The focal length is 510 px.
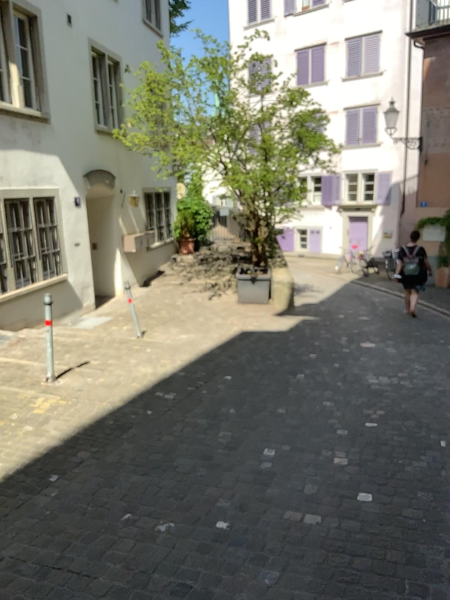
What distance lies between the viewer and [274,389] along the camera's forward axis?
4.89 metres

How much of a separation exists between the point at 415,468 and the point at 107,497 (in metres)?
1.91

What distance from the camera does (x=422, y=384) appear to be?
193 inches

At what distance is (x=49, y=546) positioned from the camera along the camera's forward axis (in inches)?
98.7

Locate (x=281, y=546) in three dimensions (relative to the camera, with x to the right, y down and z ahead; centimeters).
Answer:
(27, 121, 246)

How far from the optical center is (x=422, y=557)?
2367mm

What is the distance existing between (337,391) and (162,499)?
2375 millimetres

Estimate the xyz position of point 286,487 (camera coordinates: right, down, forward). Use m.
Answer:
(0.36, 1.13, 3.02)

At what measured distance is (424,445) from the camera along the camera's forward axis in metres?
3.56

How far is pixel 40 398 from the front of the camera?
4492 mm

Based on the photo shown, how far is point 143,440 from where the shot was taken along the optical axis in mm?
3721

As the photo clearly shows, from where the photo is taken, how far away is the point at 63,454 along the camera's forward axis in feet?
11.4

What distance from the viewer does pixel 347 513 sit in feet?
8.98

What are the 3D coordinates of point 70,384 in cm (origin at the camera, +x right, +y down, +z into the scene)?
(-151, 83, 491)

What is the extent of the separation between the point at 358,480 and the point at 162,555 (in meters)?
1.31

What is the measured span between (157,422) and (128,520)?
1.37 metres
